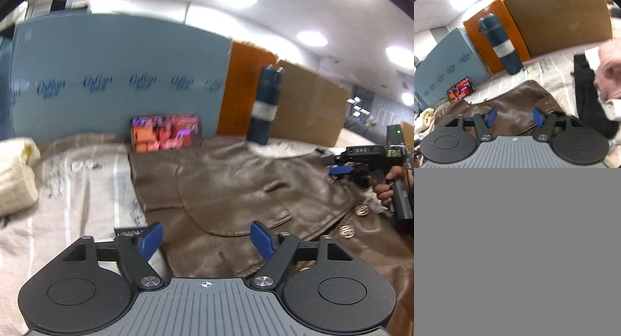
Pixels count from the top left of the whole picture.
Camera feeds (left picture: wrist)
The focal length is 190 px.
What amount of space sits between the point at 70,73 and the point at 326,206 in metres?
0.46

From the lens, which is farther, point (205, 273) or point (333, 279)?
point (205, 273)

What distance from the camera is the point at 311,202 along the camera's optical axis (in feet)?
0.86

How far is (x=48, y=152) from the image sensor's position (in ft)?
0.79

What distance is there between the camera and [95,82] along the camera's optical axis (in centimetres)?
25.6

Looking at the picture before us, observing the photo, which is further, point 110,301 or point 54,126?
point 54,126

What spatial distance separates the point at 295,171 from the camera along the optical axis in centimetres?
34.8

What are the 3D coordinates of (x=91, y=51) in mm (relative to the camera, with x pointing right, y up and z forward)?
(-190, 208, 222)

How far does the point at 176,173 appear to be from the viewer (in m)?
0.25

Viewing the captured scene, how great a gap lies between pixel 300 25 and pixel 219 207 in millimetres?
4303

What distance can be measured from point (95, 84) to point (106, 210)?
0.22 metres

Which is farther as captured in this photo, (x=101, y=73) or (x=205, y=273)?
(x=101, y=73)

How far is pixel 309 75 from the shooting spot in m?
0.53

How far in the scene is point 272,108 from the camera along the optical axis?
1.531ft

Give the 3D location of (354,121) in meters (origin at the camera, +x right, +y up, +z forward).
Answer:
(1.484, 0.573, 1.481)

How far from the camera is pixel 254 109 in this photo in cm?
48.3

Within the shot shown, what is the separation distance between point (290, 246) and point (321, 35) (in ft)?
14.83
